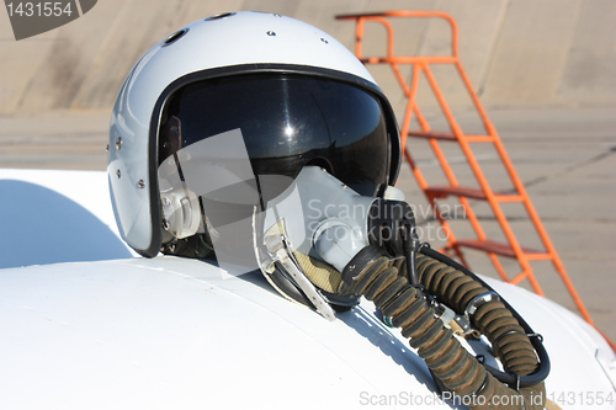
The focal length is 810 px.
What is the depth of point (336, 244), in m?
0.709
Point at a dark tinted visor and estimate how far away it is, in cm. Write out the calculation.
Location: (285, 124)
Endpoints: (166, 105), (388, 142)
Size in the image = sqrt((388 - 166)^2 + (142 - 105)^2) = 225 px
Actual size: about 21.9 cm
Depth = focal length * actual size / size in the image = 810 * 21.9 / 225 = 78.8 cm
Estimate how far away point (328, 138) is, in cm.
79.3
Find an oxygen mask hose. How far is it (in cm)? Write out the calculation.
Location: (442, 337)
Endpoints: (356, 256), (541, 401)
Size in the image = sqrt((541 - 356)^2 + (401 - 256)^2) = 235 px
Actual size: about 19.3 cm
Depth = focal length * actual size / size in the image = 810 * 19.3 / 235 = 66.5 cm
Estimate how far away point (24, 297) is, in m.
0.660
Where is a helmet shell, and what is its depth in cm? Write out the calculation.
Location: (203, 63)
Endpoints: (107, 169), (317, 28)
Size in the image = sqrt((317 - 107)^2 + (169 - 28)^2) = 253 px
Actual size: about 25.8 cm
Depth = focal length * actual size / size in the image = 810 * 25.8 / 253 = 82.6 cm
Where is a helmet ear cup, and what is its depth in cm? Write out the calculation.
Location: (180, 212)
Endpoints: (175, 190), (186, 237)
Size in the image = sqrt((186 - 175)^2 + (237 - 190)^2) = 48 px
Actual size: about 4.8 cm
Depth = focal length * actual size / size in the image = 810 * 4.8 / 48 = 81.0 cm
